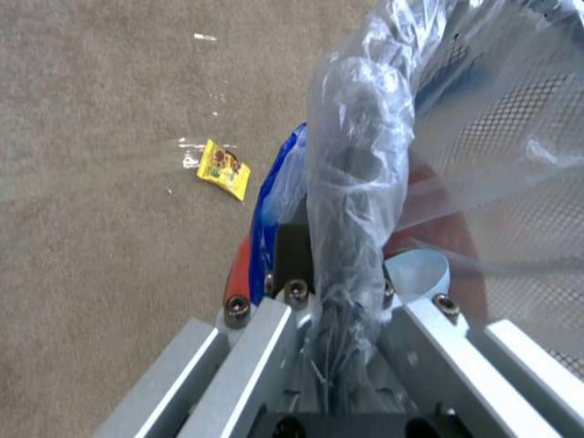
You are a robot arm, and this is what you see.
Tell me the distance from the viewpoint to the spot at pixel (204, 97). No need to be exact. 53 cm
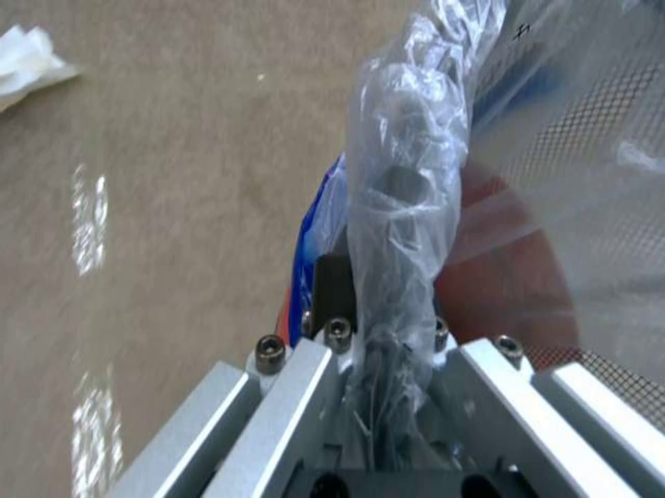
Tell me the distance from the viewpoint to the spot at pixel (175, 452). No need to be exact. 6 cm
